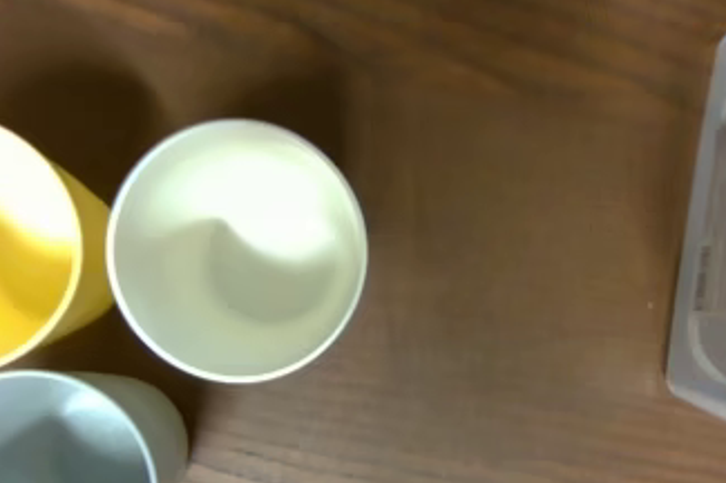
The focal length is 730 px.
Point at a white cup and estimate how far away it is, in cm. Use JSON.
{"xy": [235, 240], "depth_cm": 29.5}
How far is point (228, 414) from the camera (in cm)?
29.4
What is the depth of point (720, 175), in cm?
28.9
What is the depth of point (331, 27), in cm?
30.4
